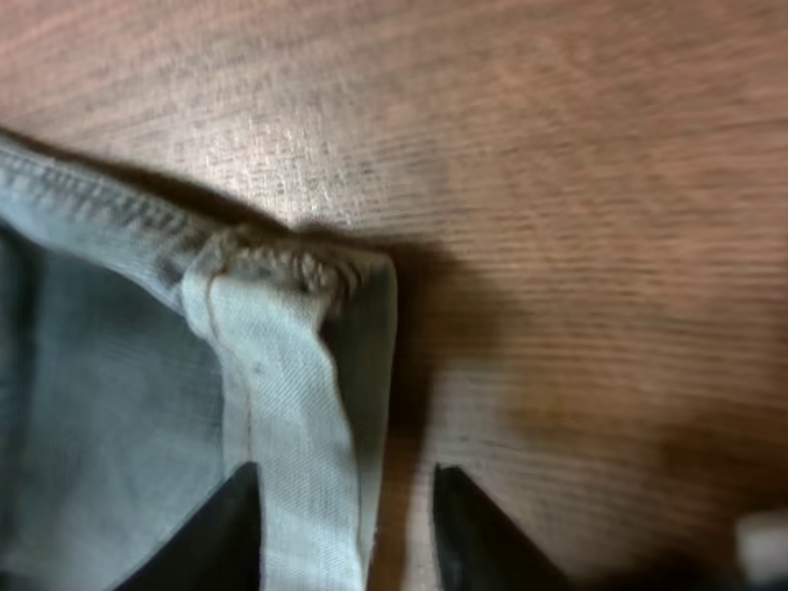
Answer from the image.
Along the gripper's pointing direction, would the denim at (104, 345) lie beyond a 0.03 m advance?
Yes.
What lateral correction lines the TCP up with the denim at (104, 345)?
Left: 73 mm.
